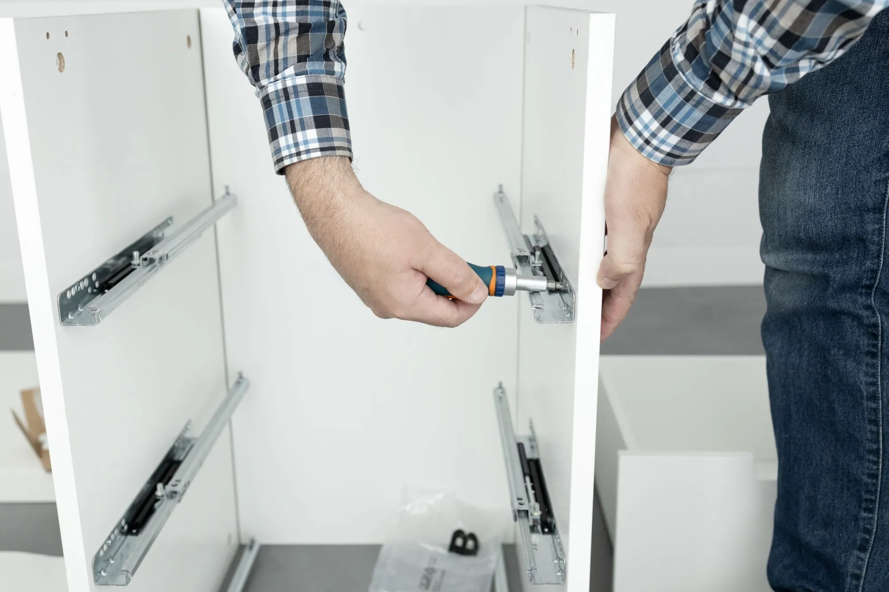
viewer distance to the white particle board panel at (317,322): 1706 mm
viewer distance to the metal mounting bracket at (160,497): 1383 mm
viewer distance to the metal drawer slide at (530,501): 1355 mm
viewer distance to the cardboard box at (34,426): 1876 mm
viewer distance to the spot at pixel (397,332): 1709 mm
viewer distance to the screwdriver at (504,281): 1221 mm
